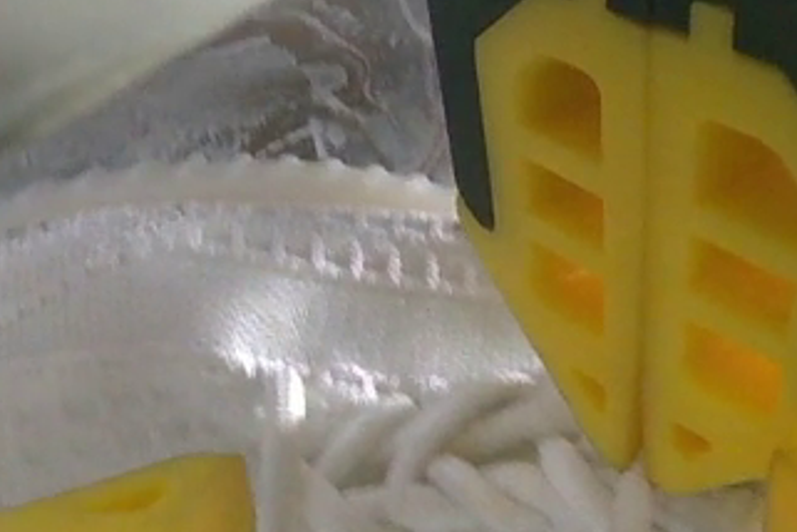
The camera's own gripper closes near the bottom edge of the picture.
- How far must the fingertips go to be at the crossed lacing near (435, 476)?
- Approx. 37 millimetres.
